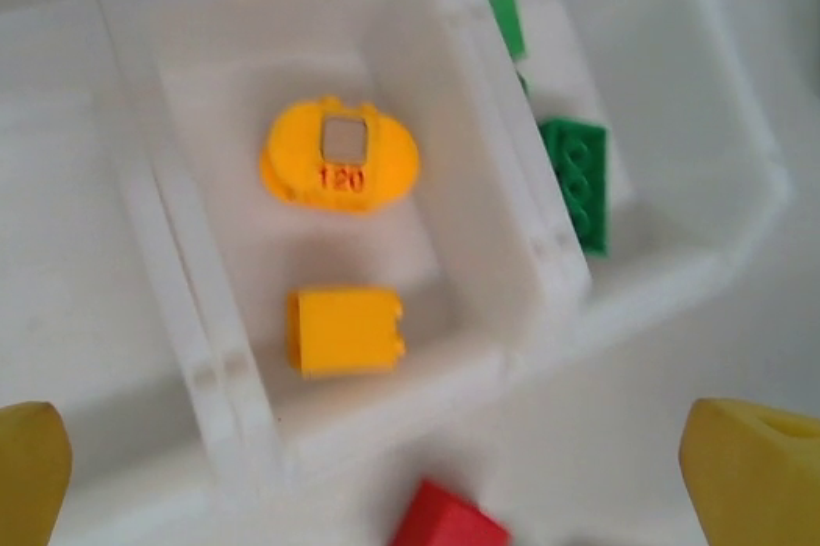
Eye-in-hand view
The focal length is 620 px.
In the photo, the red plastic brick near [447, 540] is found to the right of the gripper.
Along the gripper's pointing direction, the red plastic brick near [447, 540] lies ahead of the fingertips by 3.6 in.
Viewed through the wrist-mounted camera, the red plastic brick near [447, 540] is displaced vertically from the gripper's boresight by 6.0 in down.
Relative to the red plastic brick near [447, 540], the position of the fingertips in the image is higher.
